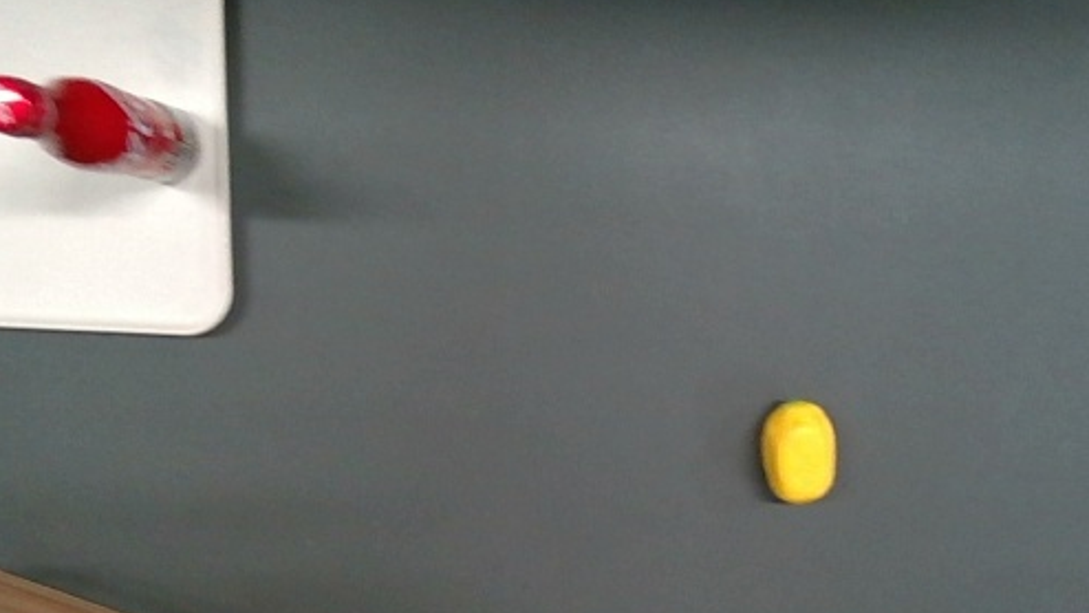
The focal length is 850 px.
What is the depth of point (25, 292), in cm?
59.8
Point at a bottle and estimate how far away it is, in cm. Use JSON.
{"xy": [100, 128], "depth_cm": 46.5}
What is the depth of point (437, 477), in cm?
65.2
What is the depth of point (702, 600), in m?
0.694
